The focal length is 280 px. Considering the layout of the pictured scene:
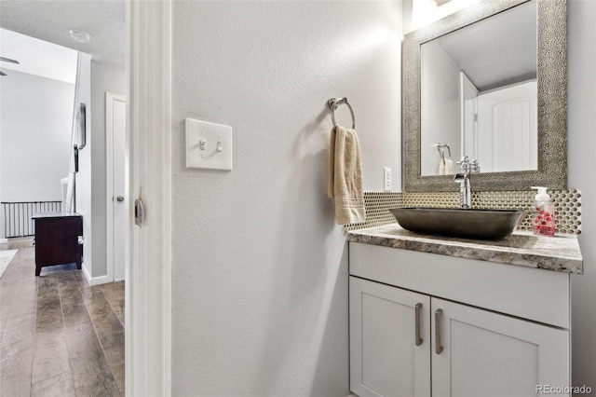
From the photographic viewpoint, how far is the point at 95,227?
288 cm

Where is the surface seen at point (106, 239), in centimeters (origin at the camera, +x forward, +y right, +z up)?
(294, -200, -43)

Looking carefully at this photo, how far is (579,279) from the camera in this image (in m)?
1.12

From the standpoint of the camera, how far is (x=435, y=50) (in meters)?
1.58

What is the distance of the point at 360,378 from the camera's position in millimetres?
1181

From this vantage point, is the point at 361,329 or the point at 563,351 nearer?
the point at 563,351

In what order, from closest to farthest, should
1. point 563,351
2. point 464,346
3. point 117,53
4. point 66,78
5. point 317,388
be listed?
point 563,351 < point 464,346 < point 317,388 < point 117,53 < point 66,78

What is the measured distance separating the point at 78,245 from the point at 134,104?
11.7ft

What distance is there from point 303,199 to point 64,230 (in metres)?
3.54

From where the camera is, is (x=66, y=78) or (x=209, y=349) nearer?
(x=209, y=349)

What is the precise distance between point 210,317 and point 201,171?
399mm

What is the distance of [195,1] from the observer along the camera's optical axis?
74 centimetres

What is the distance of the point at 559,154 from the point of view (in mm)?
1180

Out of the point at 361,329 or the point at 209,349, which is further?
the point at 361,329

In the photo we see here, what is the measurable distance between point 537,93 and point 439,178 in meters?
0.54

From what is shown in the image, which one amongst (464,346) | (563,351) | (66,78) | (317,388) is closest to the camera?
(563,351)

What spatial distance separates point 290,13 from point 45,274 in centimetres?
386

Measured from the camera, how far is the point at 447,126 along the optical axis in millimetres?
1548

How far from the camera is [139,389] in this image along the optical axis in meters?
0.71

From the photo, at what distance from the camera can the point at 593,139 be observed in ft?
3.63

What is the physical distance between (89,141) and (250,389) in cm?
304

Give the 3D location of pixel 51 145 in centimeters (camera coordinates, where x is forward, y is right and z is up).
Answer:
(558, -489, 104)

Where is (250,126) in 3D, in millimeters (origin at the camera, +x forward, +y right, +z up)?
(860, -144, 221)
